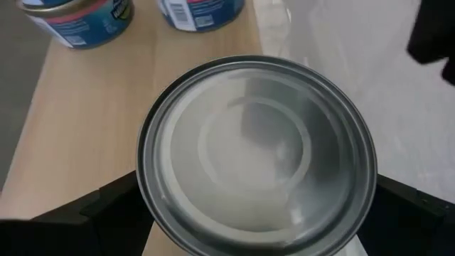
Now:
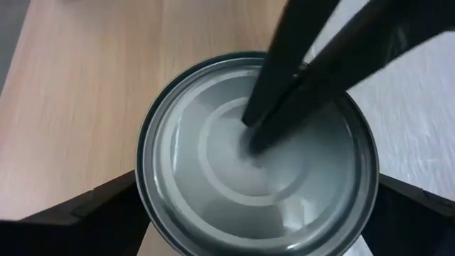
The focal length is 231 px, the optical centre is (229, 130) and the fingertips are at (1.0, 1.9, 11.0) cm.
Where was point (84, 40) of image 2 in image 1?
[93, 82]
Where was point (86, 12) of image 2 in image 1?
[94, 59]
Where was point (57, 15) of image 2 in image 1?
[70, 62]
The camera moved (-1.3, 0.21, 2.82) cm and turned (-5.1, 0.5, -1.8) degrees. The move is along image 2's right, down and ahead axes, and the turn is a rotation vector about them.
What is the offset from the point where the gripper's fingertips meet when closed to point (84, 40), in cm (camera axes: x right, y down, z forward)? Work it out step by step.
In image 1: (93, 82)
Lens distortion: small, but the parallax is too slight for a reliable depth
Depth by eye ≈ 15.7 cm
Right of the camera ≈ -10.0 cm
Down from the camera ≈ -6.2 cm
Offset = (right, down, depth) - fingertips = (-10.0, -6.2, 15.7) - (1.0, 1.9, 11.0) = (-11.0, -8.1, 4.7) cm
Would the fingertips close on that exact spot? no
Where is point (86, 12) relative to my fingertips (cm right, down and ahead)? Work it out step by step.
In image 1: (94, 59)
Lens distortion: small
Without the rotation = (94, 59) rotated by (5.1, -0.5, 1.8) degrees = (89, 31)
Disparity in y = 31 - 12 = 19 px
Pixels from centre = 31 - 130 = -99 px
Depth = (focal length · move down - pixels from centre · move ahead) / disparity = (231 · 0.21 - (-99) · 2.82) / 19 = (48.51 - (-279.18)) / 19 = 327.69 / 19 = 17.2 cm
Right of the camera ≈ -10.8 cm
Down from the camera ≈ -8.9 cm
Offset = (right, down, depth) - fingertips = (-10.8, -8.9, 17.2) - (1.0, 1.9, 11.0) = (-11.8, -10.8, 6.2) cm
Would the fingertips close on that exact spot? no
